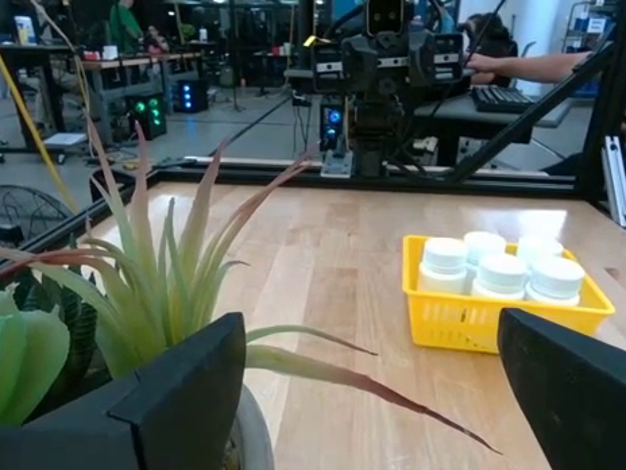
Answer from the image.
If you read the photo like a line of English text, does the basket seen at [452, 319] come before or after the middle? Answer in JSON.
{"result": "after"}
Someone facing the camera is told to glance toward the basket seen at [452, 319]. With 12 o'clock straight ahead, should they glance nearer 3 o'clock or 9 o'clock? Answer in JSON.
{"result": "9 o'clock"}
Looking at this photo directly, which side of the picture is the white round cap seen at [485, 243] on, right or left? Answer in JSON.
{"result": "right"}
